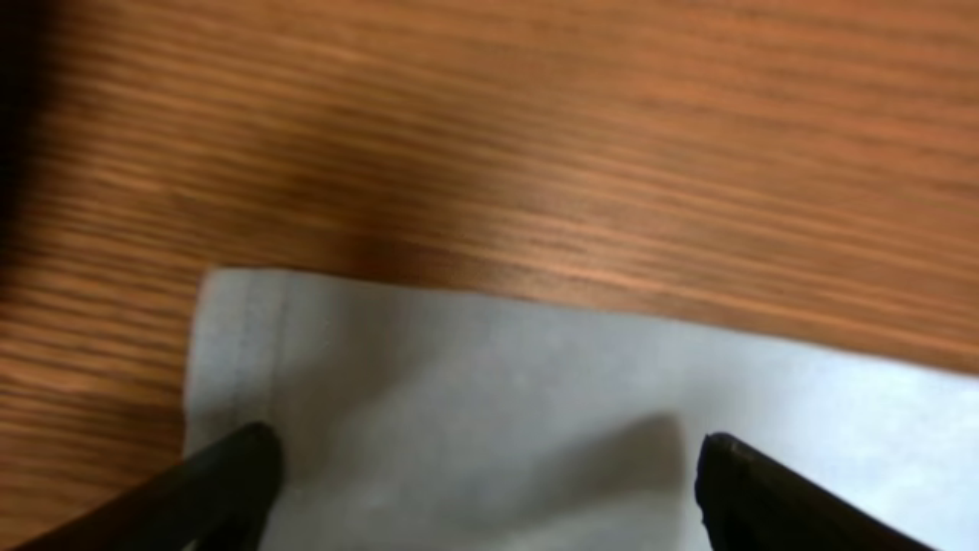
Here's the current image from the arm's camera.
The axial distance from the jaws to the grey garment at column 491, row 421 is 0.010 metres.
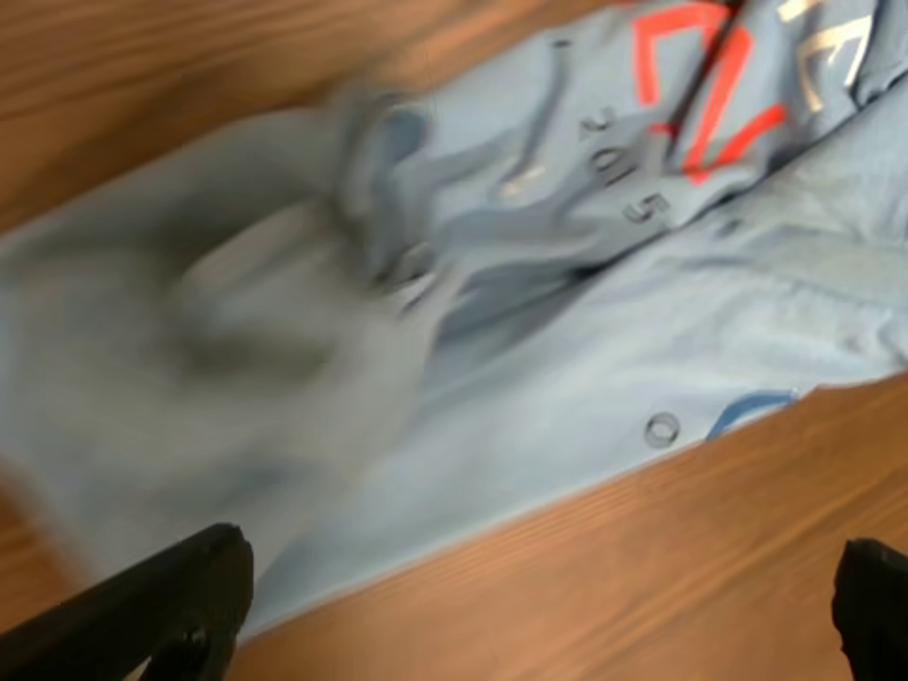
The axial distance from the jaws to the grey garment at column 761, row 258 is 0.148 metres.
